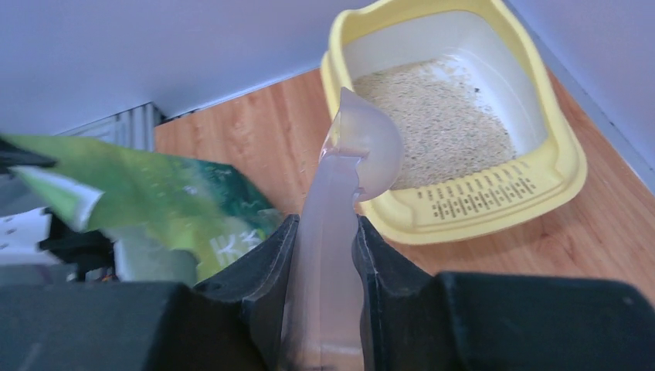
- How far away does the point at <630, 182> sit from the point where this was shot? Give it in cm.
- ~45.4 centimetres
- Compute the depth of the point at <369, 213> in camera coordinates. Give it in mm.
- ~415 millimetres
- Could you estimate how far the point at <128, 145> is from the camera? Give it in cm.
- ~64.1 centimetres
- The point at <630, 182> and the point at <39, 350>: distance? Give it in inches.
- ~24.3 inches
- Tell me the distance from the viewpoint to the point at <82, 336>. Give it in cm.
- ~3.1 centimetres
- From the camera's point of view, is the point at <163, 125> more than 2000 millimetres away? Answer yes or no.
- no
